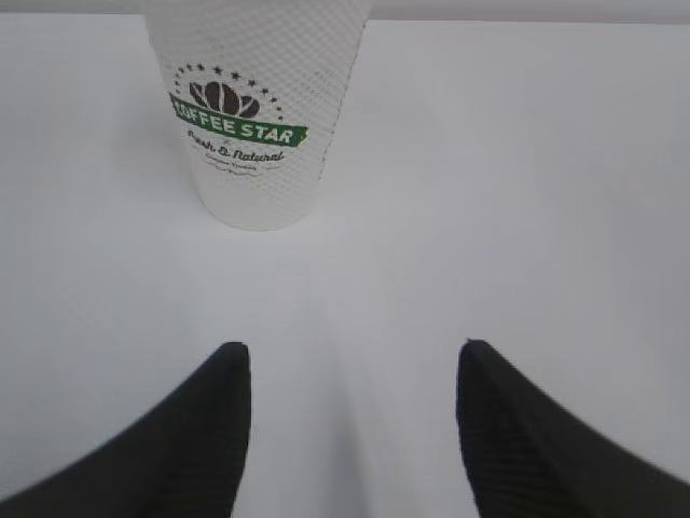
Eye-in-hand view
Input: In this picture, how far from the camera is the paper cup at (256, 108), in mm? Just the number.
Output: 191
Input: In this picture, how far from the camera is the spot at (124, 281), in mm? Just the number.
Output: 221
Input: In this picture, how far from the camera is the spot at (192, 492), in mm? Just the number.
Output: 81
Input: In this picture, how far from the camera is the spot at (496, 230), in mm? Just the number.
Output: 272
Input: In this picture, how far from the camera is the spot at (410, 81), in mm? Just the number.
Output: 364
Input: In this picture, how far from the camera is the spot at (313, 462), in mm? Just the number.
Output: 179
